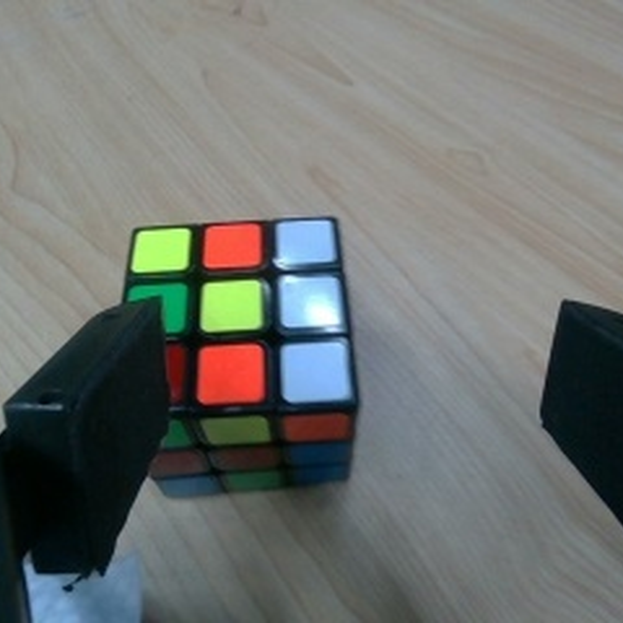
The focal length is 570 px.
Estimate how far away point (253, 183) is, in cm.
24.0
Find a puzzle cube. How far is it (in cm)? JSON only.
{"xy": [253, 351], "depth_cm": 12.8}
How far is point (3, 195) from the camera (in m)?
0.239
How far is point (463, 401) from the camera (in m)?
0.182
